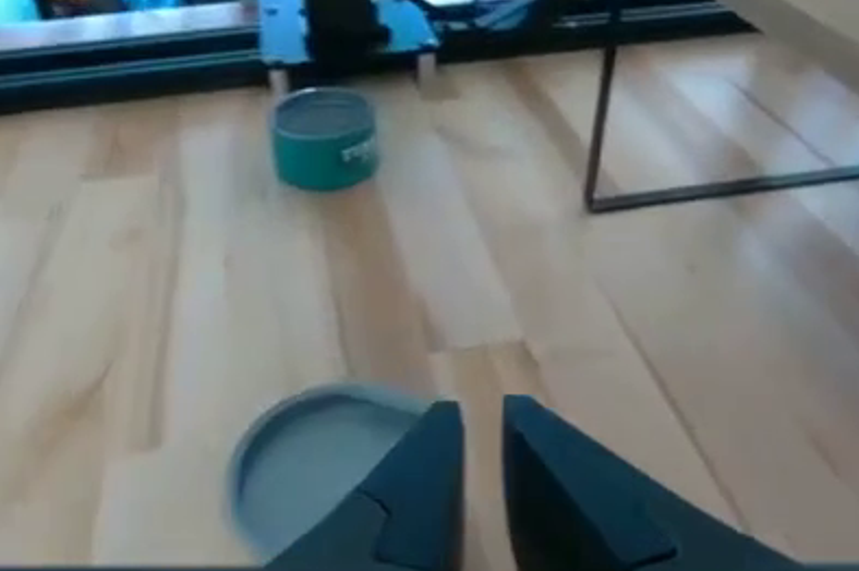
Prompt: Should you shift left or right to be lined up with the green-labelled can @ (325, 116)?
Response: Left, no doubt.

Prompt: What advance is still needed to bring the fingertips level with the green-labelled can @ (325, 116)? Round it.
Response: The green-labelled can @ (325, 116) is 13 inches ahead.

